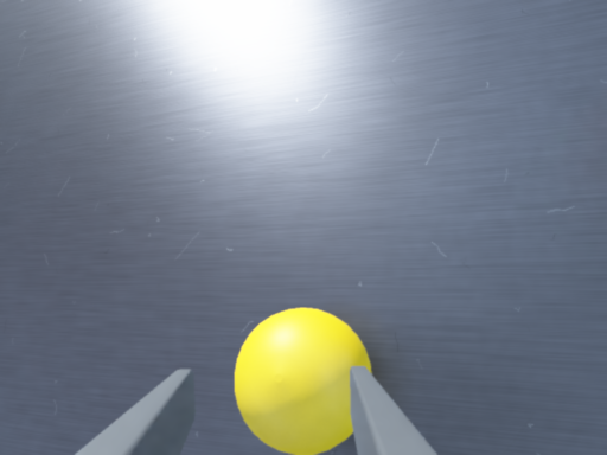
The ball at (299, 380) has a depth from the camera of 17 cm.
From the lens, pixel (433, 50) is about 28 cm away.
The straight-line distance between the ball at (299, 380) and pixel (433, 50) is 23 cm.
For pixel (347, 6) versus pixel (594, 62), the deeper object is pixel (347, 6).
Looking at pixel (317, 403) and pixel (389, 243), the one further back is pixel (389, 243).
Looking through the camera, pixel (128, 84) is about 36 cm away.
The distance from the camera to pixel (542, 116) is 24 cm.
